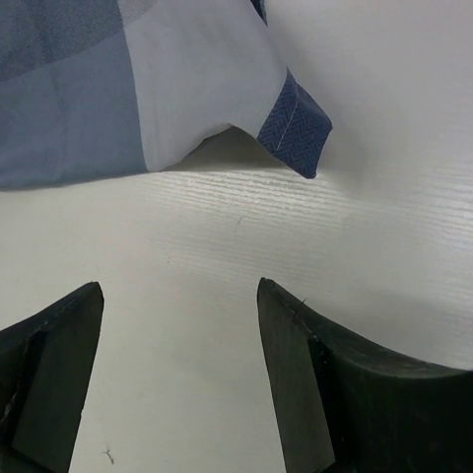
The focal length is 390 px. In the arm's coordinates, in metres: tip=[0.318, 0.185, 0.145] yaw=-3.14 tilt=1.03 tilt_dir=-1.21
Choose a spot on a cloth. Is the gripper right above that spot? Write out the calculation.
Cloth: pixel (32, 93)
Where the gripper would land: (276, 278)
Error right in the picture ≈ -0.212 m
Error up in the picture ≈ 0.162 m
Picture right, in the arm's axes = (cos(yaw), sin(yaw)) = (cos(-3.14), sin(-3.14)) = (-1.000, -0.002)
Picture up, in the arm's axes = (-sin(yaw), cos(yaw)) = (0.002, -1.000)
Move = error right × picture right + error up × picture up = -0.212 × (-1.000, -0.002) + 0.162 × (0.002, -1.000) = (0.212, -0.162) m
Goal = tip + move = (0.318, 0.185) + (0.212, -0.162) = (0.530, 0.023) m
Length of the move = √(0.212² + (-0.162)²) = 0.267 m
Lined up (within 0.02 m)? 0.267 ≥ 0.02, so no
